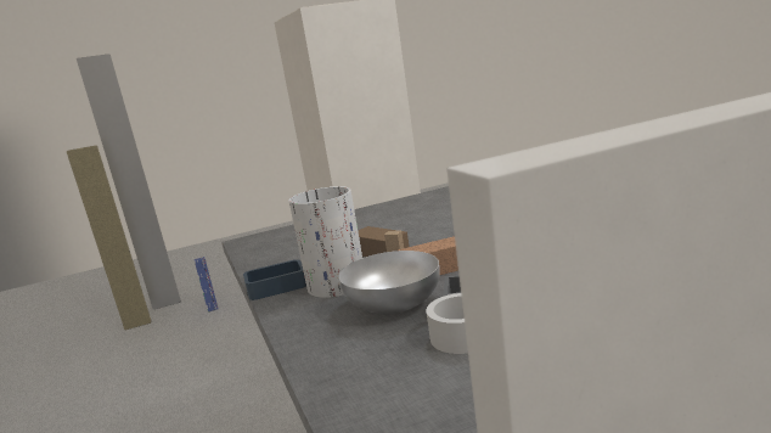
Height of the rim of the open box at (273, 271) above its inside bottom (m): 0.03 metres
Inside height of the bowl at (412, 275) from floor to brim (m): 0.07 metres
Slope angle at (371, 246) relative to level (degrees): 89 deg
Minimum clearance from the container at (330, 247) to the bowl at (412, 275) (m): 0.03 metres
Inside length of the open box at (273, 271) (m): 0.10 metres
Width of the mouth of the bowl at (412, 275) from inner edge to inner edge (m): 0.17 metres
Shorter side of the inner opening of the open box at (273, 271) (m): 0.07 metres
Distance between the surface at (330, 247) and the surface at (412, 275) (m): 0.16 metres
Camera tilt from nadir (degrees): 74 deg
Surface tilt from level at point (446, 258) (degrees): 90 deg
